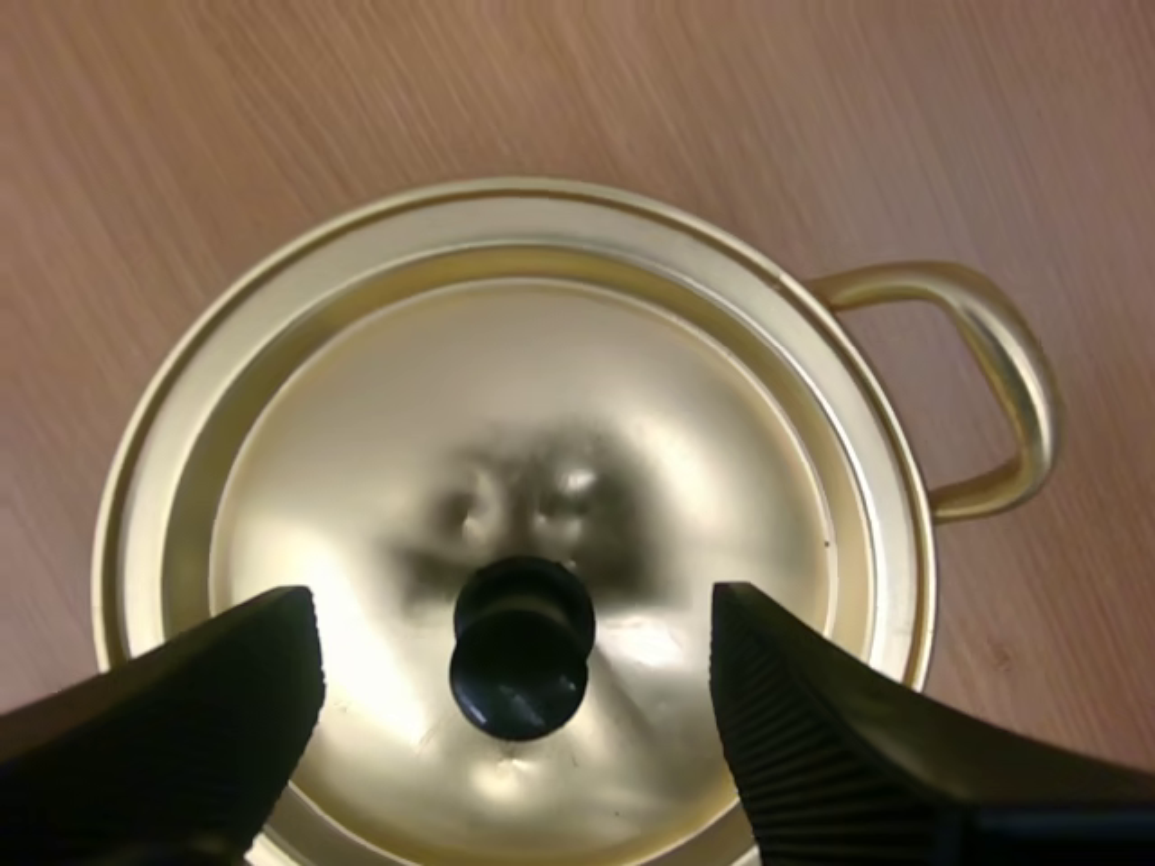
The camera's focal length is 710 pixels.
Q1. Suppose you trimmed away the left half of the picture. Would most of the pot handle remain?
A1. yes

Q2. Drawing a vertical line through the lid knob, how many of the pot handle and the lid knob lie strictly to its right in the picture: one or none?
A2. one

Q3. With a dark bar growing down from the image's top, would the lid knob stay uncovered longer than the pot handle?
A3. yes

